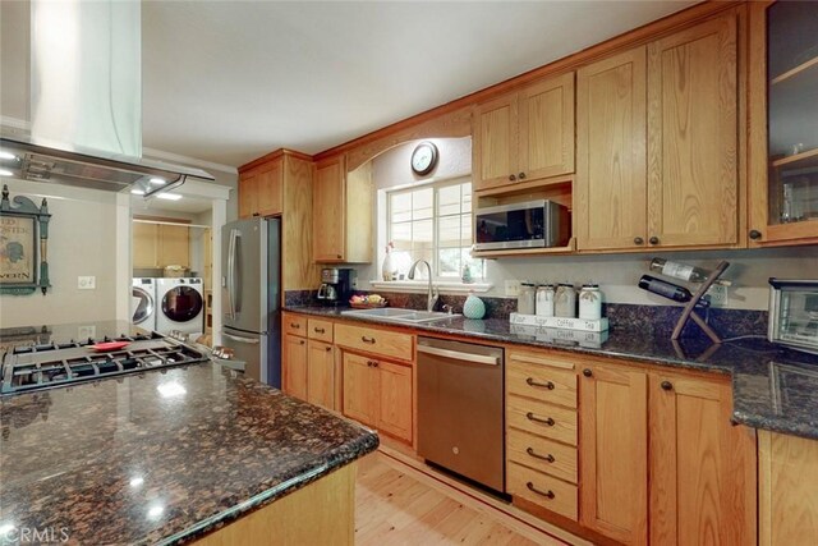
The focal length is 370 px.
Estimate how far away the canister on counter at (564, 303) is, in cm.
203.1
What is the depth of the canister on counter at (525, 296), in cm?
220.1
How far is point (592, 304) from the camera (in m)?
1.95
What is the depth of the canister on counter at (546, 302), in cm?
210.0
